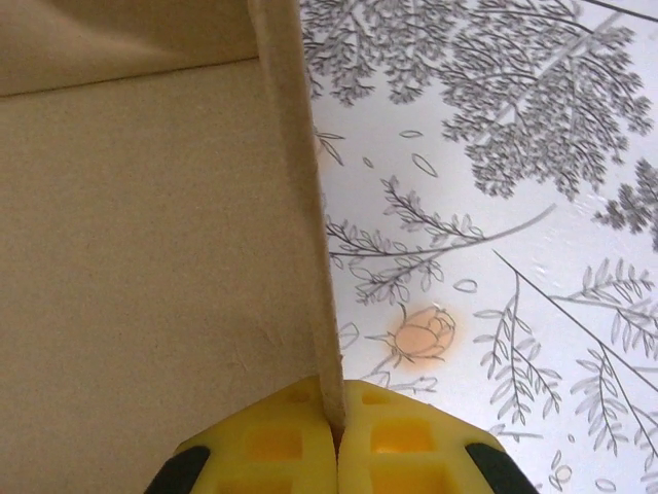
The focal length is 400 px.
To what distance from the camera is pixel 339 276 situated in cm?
12.1

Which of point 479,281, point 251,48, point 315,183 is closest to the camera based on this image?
point 315,183

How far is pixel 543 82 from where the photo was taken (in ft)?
0.370

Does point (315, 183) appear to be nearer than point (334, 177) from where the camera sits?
Yes

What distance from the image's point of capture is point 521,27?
0.110 meters

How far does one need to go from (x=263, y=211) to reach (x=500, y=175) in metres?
0.069

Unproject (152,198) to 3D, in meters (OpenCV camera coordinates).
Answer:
(-0.048, -0.013, 0.107)

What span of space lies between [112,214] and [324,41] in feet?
0.243

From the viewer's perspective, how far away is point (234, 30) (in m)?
0.096

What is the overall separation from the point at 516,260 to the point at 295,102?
0.092 meters

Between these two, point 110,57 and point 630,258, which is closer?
point 110,57

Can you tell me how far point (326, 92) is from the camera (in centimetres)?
11.0

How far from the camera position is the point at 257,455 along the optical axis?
0.068m

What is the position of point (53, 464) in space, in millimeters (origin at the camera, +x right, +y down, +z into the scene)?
(-89, 70, 127)

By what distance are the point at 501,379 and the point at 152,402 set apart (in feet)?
0.359

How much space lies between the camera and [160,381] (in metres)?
0.118

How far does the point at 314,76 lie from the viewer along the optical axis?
0.109m
